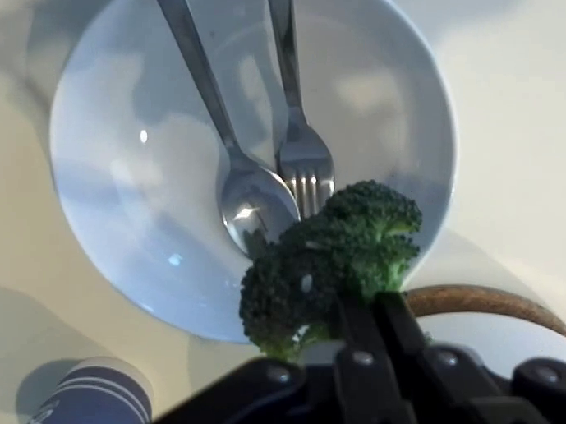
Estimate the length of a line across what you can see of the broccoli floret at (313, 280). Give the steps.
Real span ≈ 6.3 cm
Edges: (245, 333), (415, 204)
Span in the image = √((415 - 245)² + (333 - 204)²) = 213 px
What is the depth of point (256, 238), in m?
0.312
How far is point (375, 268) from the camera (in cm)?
16.0
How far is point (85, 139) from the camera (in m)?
0.273
